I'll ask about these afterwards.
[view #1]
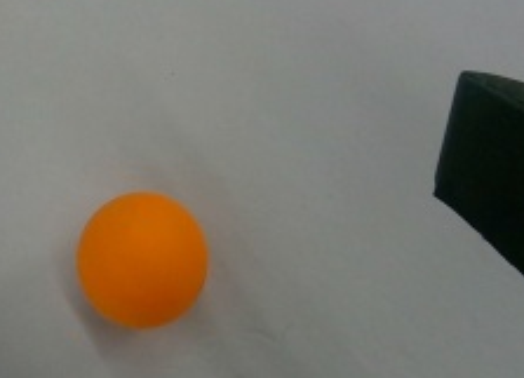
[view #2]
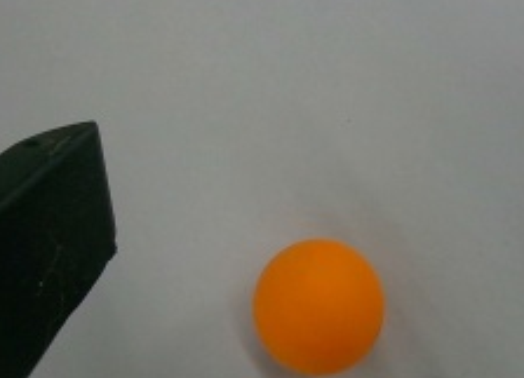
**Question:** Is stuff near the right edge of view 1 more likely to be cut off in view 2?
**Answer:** yes

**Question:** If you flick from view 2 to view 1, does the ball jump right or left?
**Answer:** left

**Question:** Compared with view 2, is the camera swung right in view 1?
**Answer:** yes

